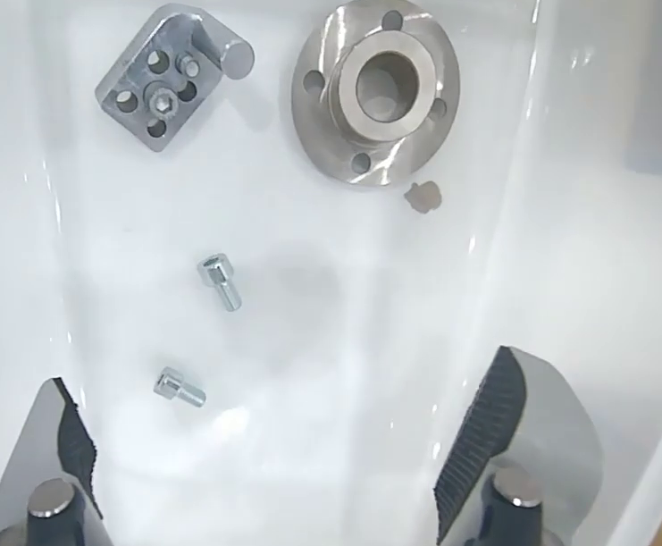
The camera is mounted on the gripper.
the depth at the grey block seen at (172, 75)?
Options: 14 centimeters | 25 centimeters | 74 centimeters | 43 centimeters
14 centimeters

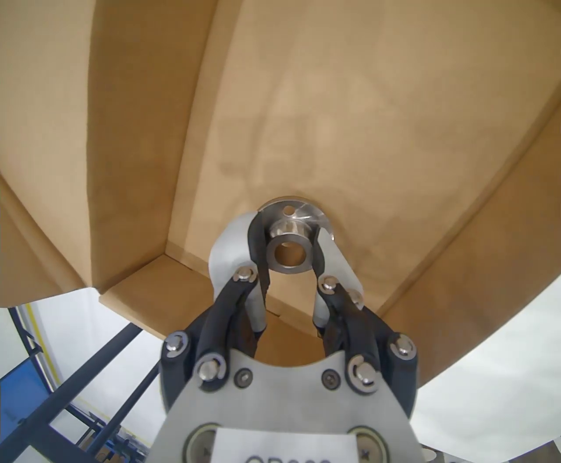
the depth at the silver metal flanged bushing seen at (286, 246)?
Options: 8 centimeters | 14 centimeters | 5 centimeters
14 centimeters

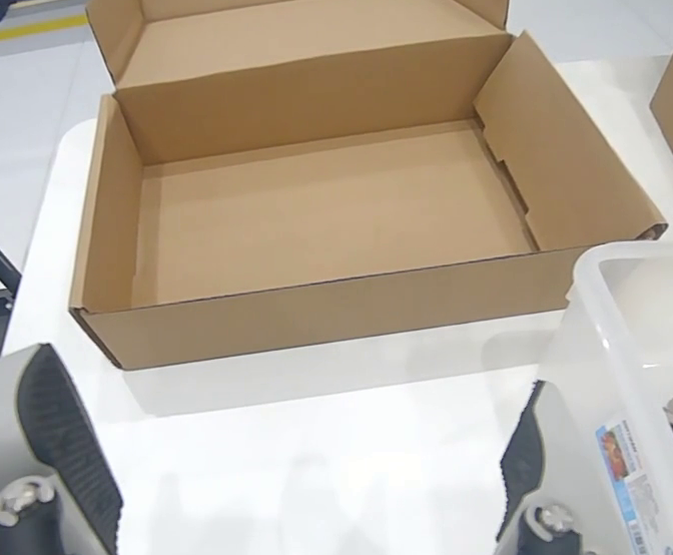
the depth at the white table seen at (278, 521)?
Options: 40 centimeters | 69 centimeters | 116 centimeters | 24 centimeters
24 centimeters

